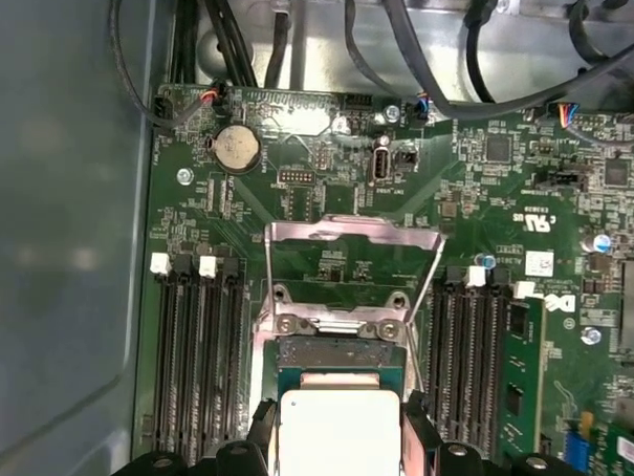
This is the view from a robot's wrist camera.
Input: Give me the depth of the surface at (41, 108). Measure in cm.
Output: The camera is 11.3 centimetres from the surface at (41, 108).
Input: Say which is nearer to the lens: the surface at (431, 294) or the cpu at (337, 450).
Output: The cpu at (337, 450) is closer.
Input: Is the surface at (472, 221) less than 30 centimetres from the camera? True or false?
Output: true
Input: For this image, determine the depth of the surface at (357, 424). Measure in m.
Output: The surface at (357, 424) sits about 0.145 metres away.
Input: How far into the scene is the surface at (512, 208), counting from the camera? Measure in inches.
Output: 7.8 inches.
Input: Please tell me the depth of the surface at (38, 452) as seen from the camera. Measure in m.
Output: That's 0.123 metres.
